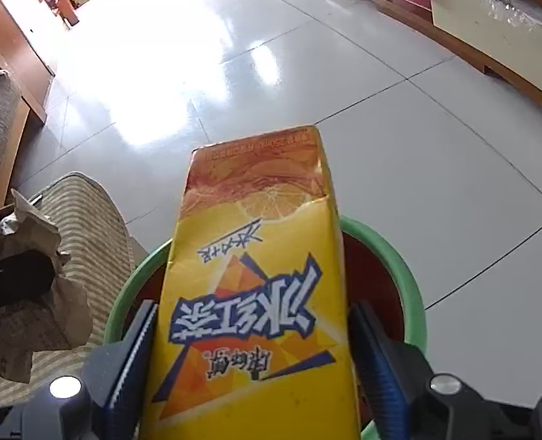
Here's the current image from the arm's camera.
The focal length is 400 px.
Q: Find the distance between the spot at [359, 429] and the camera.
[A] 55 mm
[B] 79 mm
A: [B] 79 mm
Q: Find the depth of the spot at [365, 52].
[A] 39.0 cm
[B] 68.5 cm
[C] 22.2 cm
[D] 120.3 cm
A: [D] 120.3 cm
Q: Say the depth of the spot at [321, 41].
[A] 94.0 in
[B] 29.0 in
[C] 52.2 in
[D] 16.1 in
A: [C] 52.2 in
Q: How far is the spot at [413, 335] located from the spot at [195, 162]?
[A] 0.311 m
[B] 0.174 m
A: [B] 0.174 m
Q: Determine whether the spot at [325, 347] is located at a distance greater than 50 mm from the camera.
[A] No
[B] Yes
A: [B] Yes
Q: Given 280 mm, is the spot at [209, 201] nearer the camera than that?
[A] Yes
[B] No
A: [A] Yes
